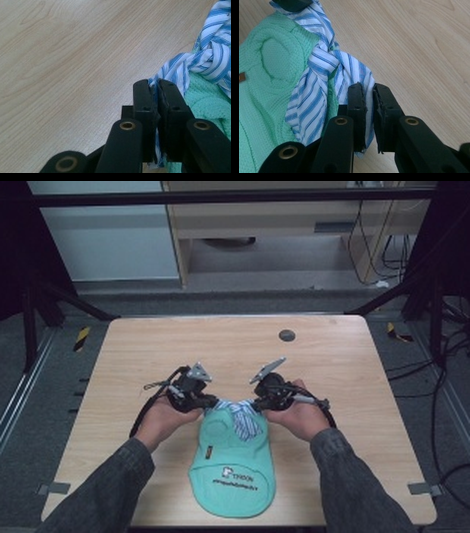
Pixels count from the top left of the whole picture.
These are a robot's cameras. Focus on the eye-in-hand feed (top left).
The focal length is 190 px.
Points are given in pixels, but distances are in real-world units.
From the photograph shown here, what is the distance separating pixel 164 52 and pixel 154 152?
0.118 meters

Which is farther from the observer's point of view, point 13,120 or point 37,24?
point 37,24

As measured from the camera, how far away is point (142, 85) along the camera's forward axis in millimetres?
100

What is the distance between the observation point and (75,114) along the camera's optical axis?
16.3 centimetres

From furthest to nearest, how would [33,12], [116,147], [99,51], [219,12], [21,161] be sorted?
[33,12] > [99,51] > [21,161] > [219,12] > [116,147]

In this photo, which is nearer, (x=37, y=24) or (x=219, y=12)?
(x=219, y=12)

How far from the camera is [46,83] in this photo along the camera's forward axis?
17.6 cm

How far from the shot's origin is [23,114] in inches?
6.57

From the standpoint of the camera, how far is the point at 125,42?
185 mm

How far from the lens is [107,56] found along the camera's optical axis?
181 mm

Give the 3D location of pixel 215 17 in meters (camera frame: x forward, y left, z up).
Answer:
(0.121, -0.067, 0.047)

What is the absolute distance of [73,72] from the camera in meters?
0.177

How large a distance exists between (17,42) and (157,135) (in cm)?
17.0

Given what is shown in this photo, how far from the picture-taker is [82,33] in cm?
19.2

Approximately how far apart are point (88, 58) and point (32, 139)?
8.3 centimetres

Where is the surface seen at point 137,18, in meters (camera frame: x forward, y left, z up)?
(0.194, -0.023, 0.070)

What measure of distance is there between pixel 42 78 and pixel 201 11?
0.173 m
